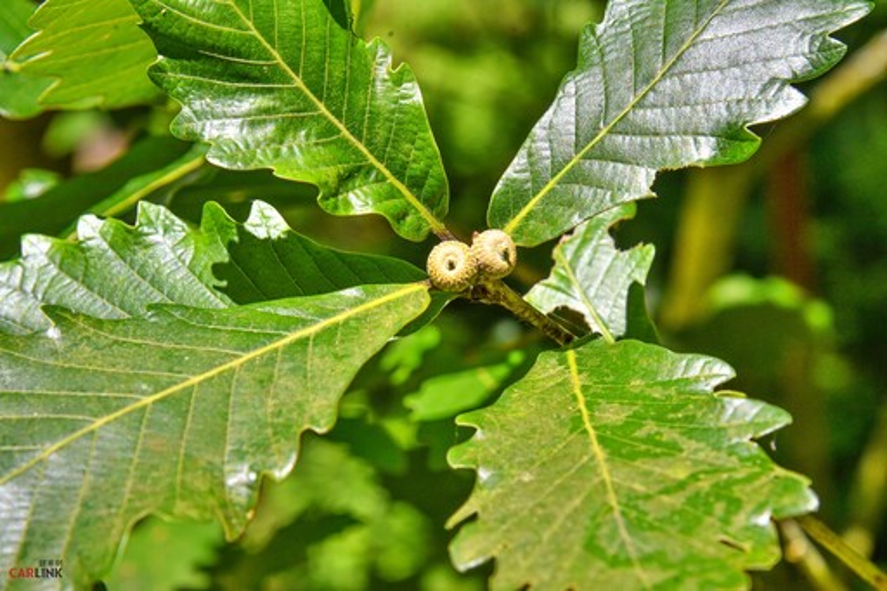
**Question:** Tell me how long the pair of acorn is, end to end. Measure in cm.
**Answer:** 2.0

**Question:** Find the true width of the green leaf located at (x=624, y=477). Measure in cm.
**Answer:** 6.9

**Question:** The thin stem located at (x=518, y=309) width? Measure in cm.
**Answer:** 0.4

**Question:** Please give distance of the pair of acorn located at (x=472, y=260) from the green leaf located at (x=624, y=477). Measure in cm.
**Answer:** 6.9

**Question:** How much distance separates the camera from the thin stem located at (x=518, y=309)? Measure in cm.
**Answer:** 38.3

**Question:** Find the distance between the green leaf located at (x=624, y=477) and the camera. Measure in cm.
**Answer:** 32.6

